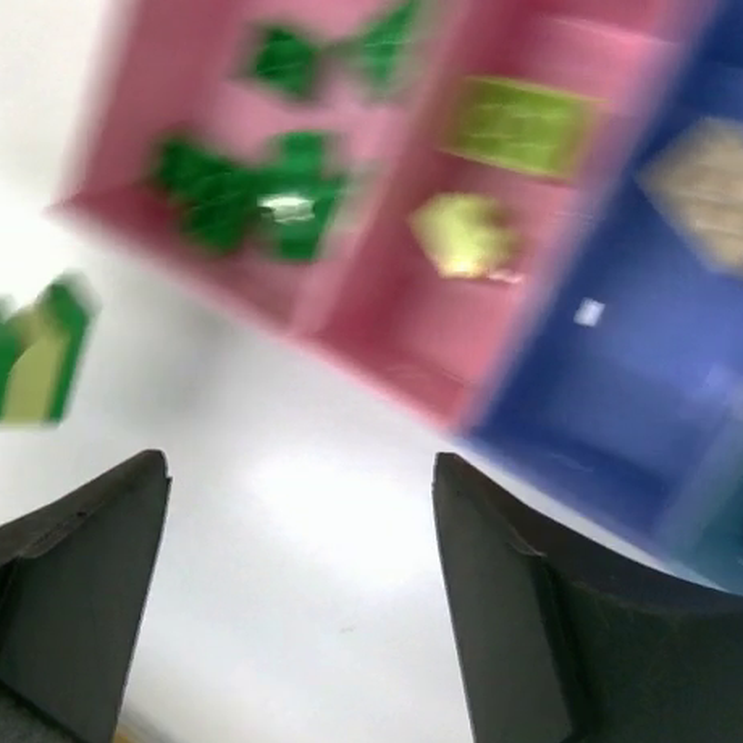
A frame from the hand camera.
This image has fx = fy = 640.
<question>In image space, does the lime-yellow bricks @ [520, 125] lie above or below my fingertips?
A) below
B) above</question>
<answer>B) above</answer>
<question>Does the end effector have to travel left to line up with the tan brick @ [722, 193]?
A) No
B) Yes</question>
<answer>A) No</answer>
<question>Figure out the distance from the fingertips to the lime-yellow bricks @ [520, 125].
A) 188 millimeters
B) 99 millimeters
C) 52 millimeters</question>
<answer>A) 188 millimeters</answer>
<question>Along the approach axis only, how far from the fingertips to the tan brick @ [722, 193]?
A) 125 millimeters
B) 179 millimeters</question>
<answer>A) 125 millimeters</answer>
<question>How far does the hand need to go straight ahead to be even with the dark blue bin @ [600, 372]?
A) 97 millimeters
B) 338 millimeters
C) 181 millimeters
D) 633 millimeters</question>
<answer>A) 97 millimeters</answer>
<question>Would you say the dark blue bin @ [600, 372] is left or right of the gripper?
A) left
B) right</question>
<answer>B) right</answer>
